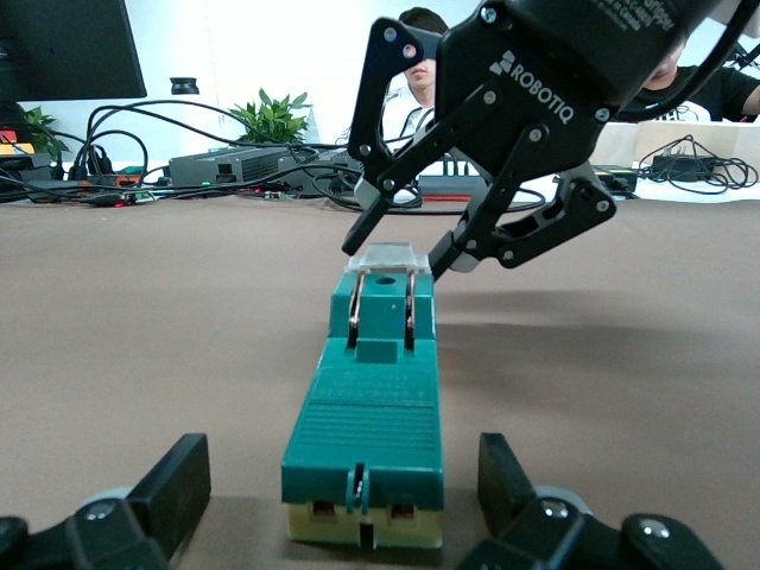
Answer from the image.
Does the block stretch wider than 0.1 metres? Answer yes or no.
No

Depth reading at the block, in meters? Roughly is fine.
About 0.14 metres

